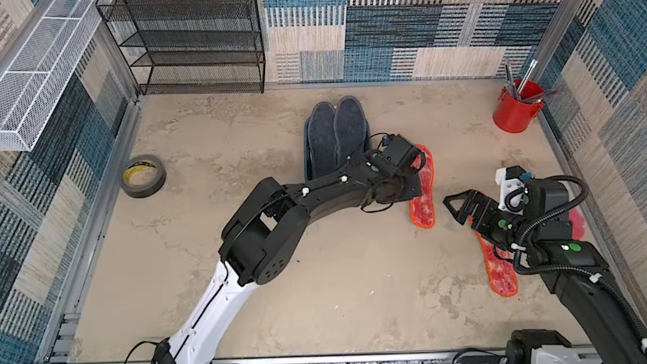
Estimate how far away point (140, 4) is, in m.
1.04
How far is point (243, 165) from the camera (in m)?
1.06
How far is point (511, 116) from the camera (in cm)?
110.4
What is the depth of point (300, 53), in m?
1.19
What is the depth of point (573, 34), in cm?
106.5
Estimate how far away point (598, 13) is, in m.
0.97
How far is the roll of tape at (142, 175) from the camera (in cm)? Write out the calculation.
Edge pixels: (118, 175), (167, 175)
Actual size ≈ 11.9 cm
Apparent size = 167 - 118 = 49 px
Focal length ≈ 410 px
Distance = focal length · actual size / apparent size = 410 · 11.9 / 49 = 99.6 cm
